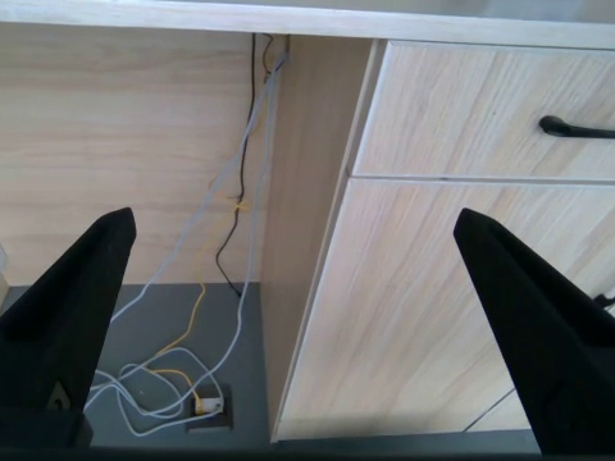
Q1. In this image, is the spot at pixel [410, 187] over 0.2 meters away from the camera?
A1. Yes.

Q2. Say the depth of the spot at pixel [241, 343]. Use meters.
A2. 1.199 meters.

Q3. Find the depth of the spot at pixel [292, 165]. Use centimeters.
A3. 69.4 centimeters.

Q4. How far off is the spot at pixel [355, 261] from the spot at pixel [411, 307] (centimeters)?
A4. 14.3 centimeters.

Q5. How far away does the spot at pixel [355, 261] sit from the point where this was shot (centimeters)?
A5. 52.1 centimeters.

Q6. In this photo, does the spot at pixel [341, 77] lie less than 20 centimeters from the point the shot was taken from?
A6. No.

